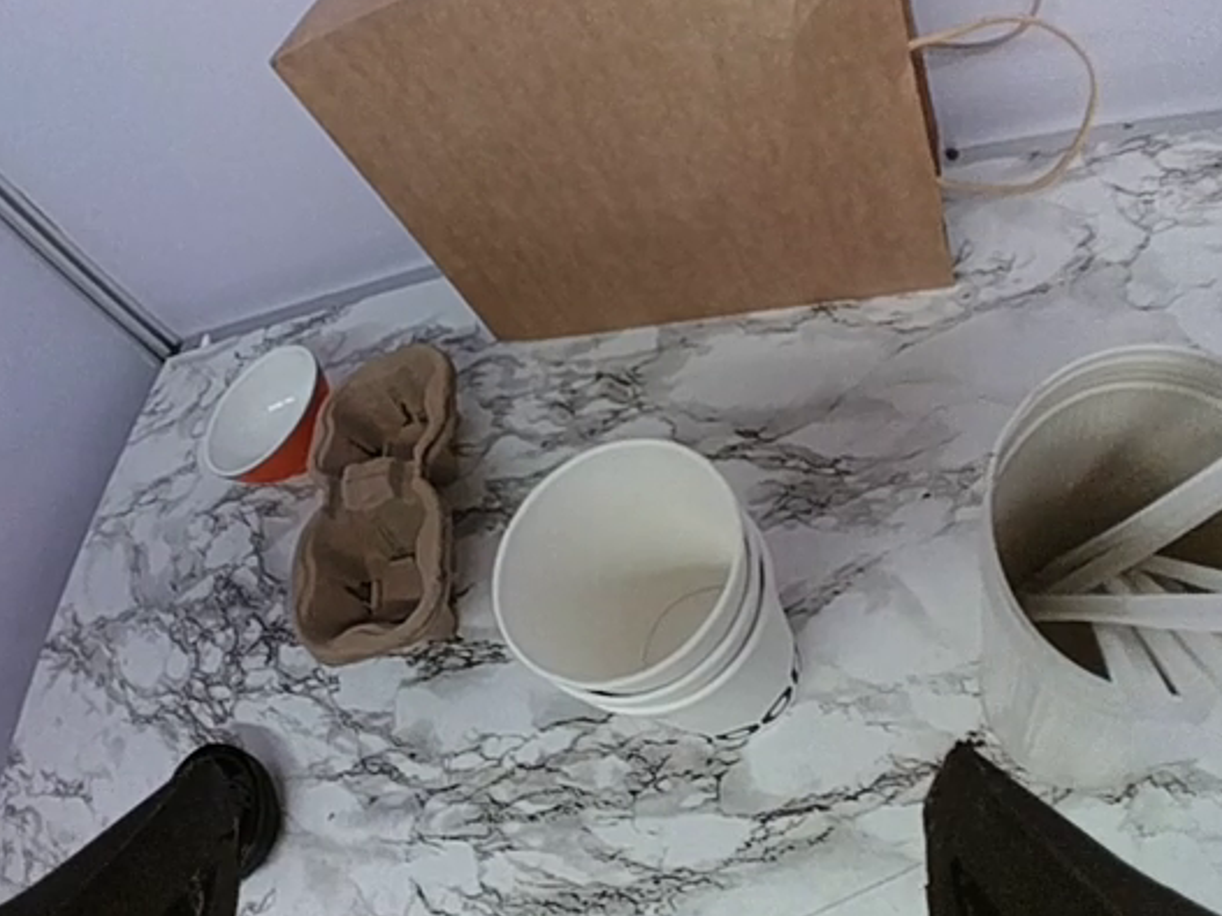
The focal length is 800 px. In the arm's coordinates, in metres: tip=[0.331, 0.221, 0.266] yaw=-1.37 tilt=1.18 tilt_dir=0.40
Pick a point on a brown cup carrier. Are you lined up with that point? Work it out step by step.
Brown cup carrier: pixel (374, 557)
Going straight down, the gripper lands at: (849, 891)
Offset right in the picture ~ -0.250 m
Offset up in the picture ~ 0.213 m
Picture right, in the arm's axes = (cos(yaw), sin(yaw)) = (cos(-1.37), sin(-1.37)) = (0.199, -0.980)
Picture up, in the arm's axes = (-sin(yaw), cos(yaw)) = (0.980, 0.199)
Move = offset right * picture right + offset up * picture up = -0.250 * (0.199, -0.980) + 0.213 * (0.980, 0.199) = (0.159, 0.287) m
Goal = tip + move = (0.331, 0.221) + (0.159, 0.287) = (0.490, 0.508) m
Distance to move = sqrt(0.159**2 + 0.287**2) = 0.328 m
Lined up (within 0.02 m)? 0.328 >= 0.02, so no
